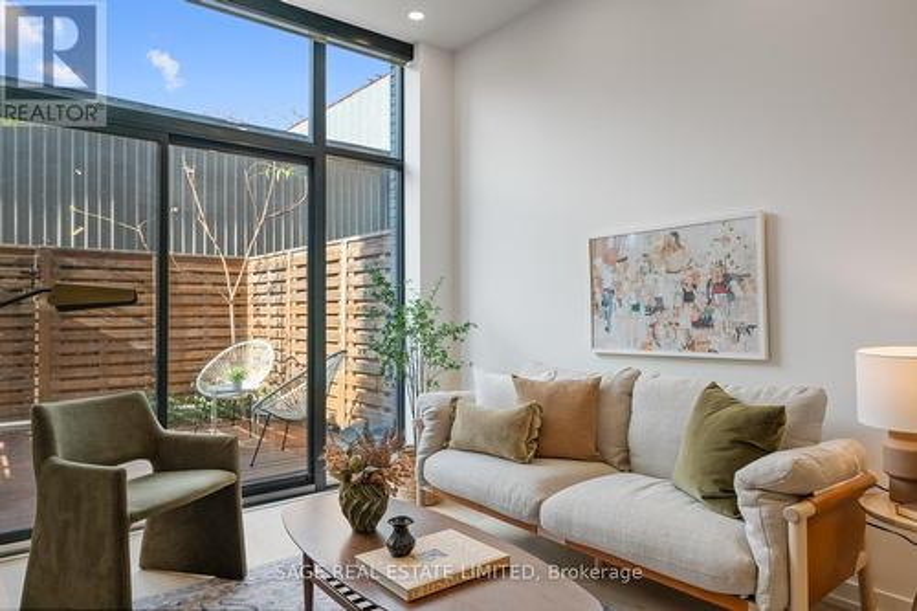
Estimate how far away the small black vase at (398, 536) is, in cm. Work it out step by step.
Edge pixels: (400, 515), (400, 557)
True span: about 13.8 cm
Apparent span = 557 - 515 = 42 px
Focal length: about 610 px
Distance from the camera = focal length * true span / apparent span = 610 * 13.8 / 42 = 200.4 cm
